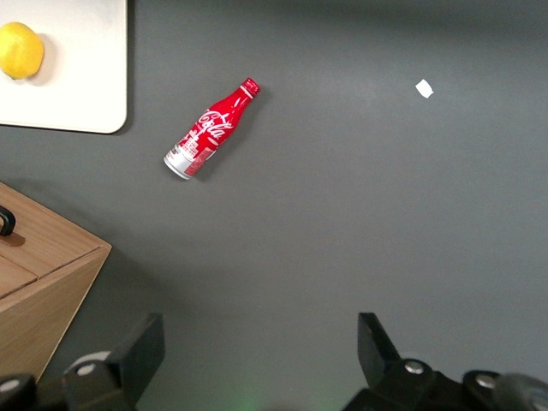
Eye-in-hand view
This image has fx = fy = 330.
how far is the surface at (137,350) from the surface at (183,191) in real life
(Unit: millimeters) A rough figure will do. Format: JSON -> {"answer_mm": 472}
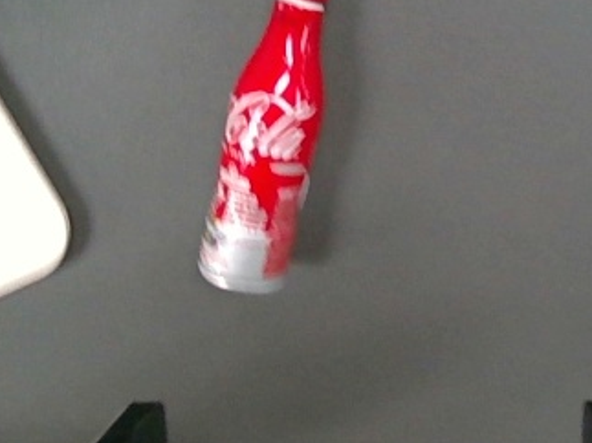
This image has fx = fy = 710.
how far is the surface at (303,403) from the surface at (389,37) in real life
(Unit: millimeters) A rough figure will do. Format: JSON -> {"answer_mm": 250}
